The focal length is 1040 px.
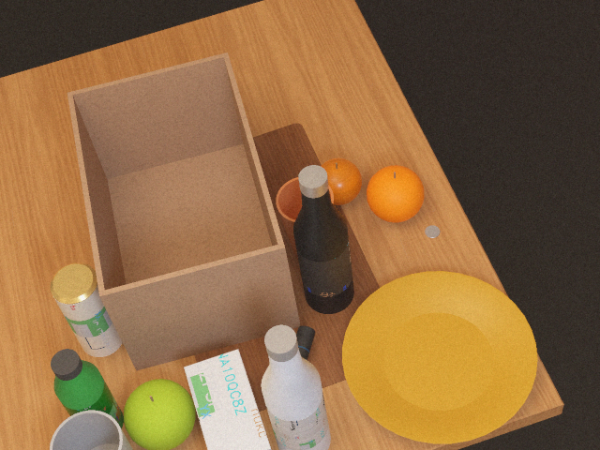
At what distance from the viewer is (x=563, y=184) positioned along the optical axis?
2.300 meters

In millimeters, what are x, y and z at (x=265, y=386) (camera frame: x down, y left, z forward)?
(160, 34, 1024)

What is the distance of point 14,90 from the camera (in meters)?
1.503

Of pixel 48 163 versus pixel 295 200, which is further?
pixel 48 163

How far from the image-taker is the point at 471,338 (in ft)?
3.924

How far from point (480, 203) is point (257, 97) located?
0.969 m

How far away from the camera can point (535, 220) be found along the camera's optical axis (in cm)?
225.2

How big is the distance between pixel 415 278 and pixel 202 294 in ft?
0.871

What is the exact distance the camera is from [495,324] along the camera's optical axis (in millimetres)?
1197

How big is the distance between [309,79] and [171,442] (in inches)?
22.71

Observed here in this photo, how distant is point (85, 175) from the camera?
1176 millimetres

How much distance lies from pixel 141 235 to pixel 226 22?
391mm

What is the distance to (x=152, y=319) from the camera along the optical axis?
1.140 metres

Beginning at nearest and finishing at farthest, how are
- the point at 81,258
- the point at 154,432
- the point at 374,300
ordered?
the point at 154,432
the point at 374,300
the point at 81,258

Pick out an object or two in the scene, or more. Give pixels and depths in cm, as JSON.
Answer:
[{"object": "can", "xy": [84, 309], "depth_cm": 114.3}, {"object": "bottle", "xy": [322, 246], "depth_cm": 112.1}]

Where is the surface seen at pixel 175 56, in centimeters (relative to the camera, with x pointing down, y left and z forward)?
(-24.5, 18.1, 151.0)

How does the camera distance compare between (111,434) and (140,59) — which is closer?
(111,434)

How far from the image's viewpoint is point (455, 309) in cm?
121.7
